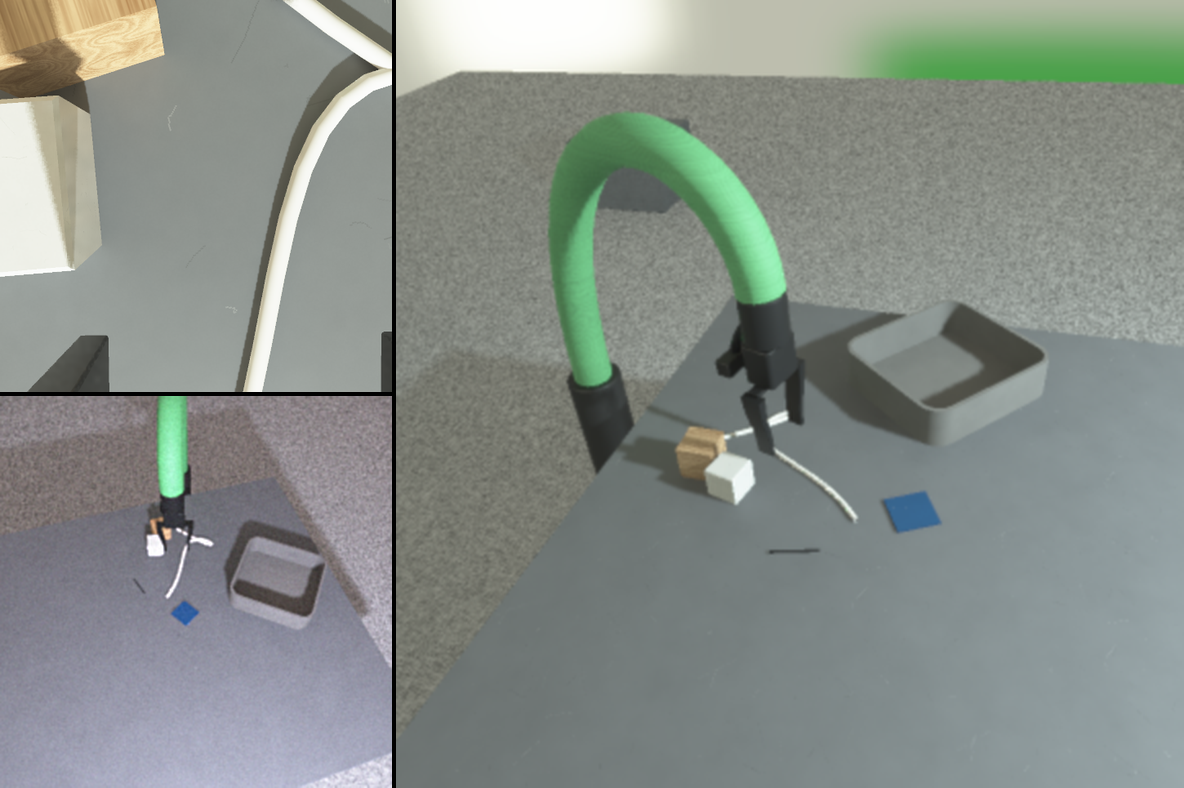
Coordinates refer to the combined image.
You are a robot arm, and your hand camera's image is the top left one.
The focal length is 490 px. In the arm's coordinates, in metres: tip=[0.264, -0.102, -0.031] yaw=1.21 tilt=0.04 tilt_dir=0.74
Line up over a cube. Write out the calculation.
Cube: pixel (19, 188)
Spot straight below the gripper: (222, 305)
Gap right in the image ≈ -0.056 m
Gap up in the image ≈ 0.045 m
Image right, in the arm's axes = (cos(yaw), sin(yaw)) = (cos(1.21), sin(1.21)) = (0.353, 0.936)
Image up, in the arm's axes = (-sin(yaw), cos(yaw)) = (-0.936, 0.353)
Move = gap right × image right + gap up × image up = -0.056 × (0.353, 0.936) + 0.045 × (-0.936, 0.353) = (-0.062, -0.037) m
Goal = tip + move = (0.264, -0.102) + (-0.062, -0.037) = (0.202, -0.139) m
Length of the move = √((-0.062)² + (-0.037)²) = 0.072 m
Lined up before the move (within 0.02 m)? 0.072 ≥ 0.02, so no
